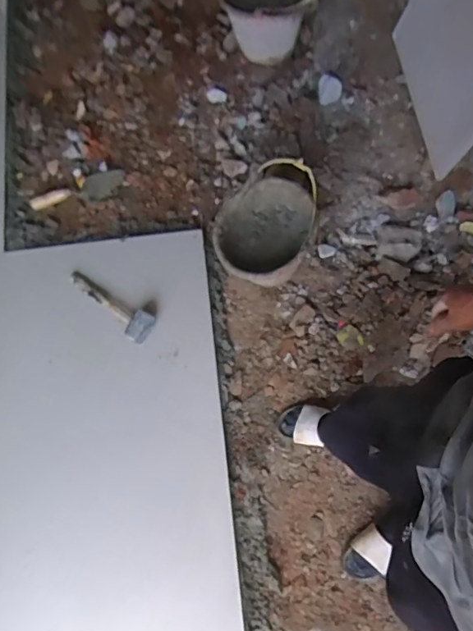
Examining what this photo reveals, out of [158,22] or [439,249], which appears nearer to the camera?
[439,249]

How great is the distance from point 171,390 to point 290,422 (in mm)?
359

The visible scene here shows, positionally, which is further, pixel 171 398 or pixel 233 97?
pixel 233 97

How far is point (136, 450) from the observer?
1.34 metres

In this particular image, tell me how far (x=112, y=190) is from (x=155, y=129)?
0.29 meters

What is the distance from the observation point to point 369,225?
1483mm

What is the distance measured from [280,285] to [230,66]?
869 mm

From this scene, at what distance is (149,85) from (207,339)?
0.99m

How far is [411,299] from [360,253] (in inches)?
8.46

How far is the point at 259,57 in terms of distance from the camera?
1.79 m

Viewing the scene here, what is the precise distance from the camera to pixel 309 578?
43.63 inches

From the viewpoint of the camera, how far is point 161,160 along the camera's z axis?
1.69m

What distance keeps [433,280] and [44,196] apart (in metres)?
1.22

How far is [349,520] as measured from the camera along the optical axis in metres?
1.14

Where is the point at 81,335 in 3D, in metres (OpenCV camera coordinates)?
(-0.435, 0.066, 1.384)

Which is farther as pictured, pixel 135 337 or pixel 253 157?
pixel 253 157

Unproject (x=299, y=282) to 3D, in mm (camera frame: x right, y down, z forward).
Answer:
(191, -91, 1414)

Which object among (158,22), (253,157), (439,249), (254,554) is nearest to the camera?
(254,554)

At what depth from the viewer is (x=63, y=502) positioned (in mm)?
1260

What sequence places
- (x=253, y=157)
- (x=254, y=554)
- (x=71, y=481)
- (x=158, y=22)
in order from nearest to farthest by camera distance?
(x=254, y=554)
(x=71, y=481)
(x=253, y=157)
(x=158, y=22)

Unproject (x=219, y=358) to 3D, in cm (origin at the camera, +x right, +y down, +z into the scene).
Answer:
(-4.5, 12.9, 135.3)

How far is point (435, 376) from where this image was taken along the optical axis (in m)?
0.56

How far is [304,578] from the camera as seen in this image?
1.11 metres
